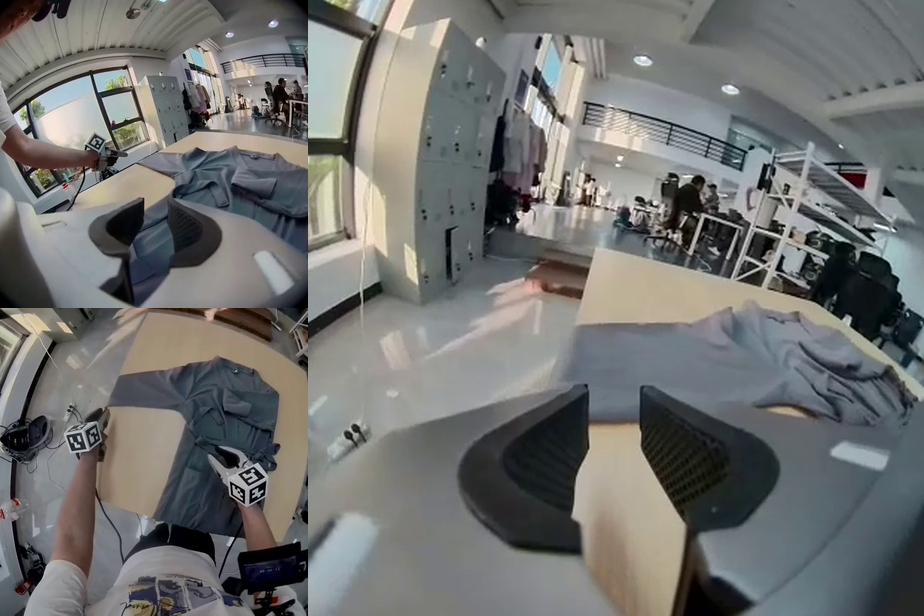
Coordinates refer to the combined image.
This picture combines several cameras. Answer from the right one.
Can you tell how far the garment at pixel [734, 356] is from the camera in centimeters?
30.5
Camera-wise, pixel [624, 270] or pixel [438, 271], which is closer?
pixel [624, 270]
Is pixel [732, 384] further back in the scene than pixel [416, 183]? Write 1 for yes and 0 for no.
0
